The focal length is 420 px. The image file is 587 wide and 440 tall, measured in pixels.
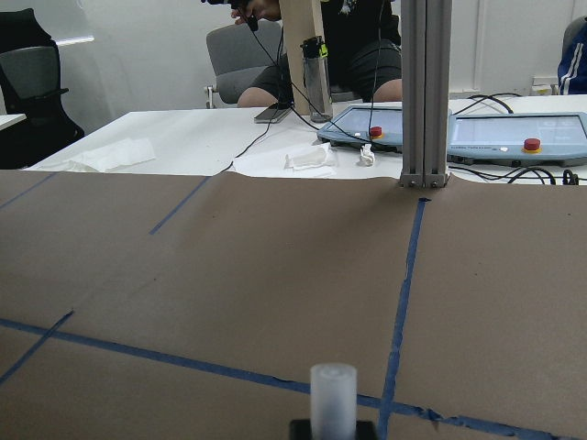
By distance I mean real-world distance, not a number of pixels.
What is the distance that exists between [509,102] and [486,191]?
2.176ft

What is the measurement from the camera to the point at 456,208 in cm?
60.0

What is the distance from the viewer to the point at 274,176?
3.308ft

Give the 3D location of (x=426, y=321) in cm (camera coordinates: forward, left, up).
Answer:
(43.8, -13.7, -10.6)

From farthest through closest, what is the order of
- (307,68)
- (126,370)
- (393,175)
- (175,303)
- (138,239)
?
(307,68) > (393,175) > (138,239) > (175,303) > (126,370)

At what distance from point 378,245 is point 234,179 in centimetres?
34.2

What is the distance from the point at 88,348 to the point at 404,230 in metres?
0.416

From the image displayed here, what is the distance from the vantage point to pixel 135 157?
4.076 ft

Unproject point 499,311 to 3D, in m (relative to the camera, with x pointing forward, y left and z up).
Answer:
(0.434, -0.210, -0.095)

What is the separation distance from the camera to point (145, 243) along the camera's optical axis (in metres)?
0.651

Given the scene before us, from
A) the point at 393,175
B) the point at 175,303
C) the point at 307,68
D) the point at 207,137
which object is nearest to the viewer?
the point at 175,303

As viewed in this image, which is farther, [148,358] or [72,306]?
[72,306]

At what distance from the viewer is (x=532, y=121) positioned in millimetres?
972

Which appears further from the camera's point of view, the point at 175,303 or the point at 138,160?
the point at 138,160

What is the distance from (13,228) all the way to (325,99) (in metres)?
0.858

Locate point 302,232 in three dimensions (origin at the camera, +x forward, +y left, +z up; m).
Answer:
(0.609, -0.011, -0.020)

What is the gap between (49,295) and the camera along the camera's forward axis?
1.887 feet

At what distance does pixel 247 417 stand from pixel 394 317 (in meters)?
0.180

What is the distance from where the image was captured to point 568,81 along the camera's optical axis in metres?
1.355

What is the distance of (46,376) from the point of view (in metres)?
0.453

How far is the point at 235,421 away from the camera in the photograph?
0.376m

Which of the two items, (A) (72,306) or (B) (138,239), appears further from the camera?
(B) (138,239)

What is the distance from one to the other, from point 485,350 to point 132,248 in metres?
0.498
